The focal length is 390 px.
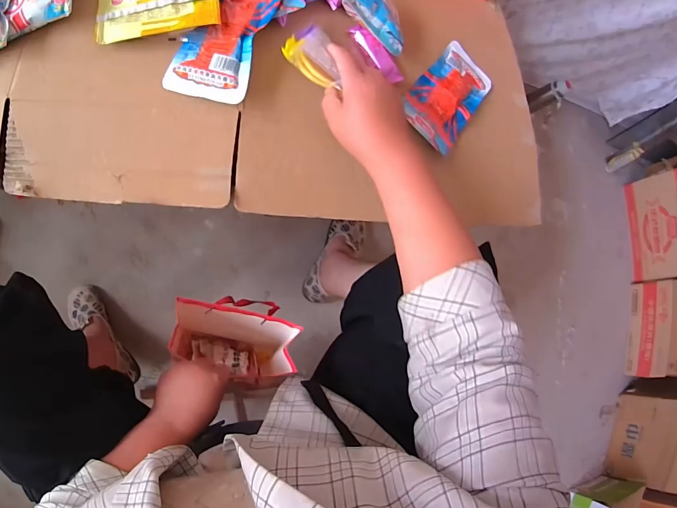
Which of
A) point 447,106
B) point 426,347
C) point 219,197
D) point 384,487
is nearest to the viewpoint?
point 384,487

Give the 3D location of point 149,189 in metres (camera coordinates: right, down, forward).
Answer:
(-0.201, -0.065, 0.376)

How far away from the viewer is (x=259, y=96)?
0.419 meters

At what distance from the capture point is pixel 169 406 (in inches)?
15.88

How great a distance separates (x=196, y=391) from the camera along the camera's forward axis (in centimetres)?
42.6

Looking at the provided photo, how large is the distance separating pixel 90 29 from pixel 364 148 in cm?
35.0

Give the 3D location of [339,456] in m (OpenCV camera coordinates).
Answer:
(0.009, 0.174, 0.302)

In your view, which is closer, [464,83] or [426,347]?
[426,347]

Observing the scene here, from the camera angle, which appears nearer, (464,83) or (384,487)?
(384,487)

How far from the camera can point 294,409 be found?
43.9cm

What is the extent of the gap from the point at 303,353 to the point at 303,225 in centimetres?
30.6

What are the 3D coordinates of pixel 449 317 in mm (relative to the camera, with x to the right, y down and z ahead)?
(103, 60, 346)

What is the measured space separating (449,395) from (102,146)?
42.8 centimetres

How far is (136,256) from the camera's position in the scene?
2.565 ft

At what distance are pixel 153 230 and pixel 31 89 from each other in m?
0.509

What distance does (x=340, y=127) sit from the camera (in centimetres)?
39.4

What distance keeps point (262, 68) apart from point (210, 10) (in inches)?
3.75

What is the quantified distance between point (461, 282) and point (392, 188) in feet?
0.378

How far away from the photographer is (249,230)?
0.876 meters

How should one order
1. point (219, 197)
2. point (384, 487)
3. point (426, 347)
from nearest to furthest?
point (384, 487), point (426, 347), point (219, 197)

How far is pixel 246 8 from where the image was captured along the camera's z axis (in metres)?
0.392

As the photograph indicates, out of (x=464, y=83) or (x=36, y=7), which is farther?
(x=464, y=83)

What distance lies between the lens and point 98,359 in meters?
0.627
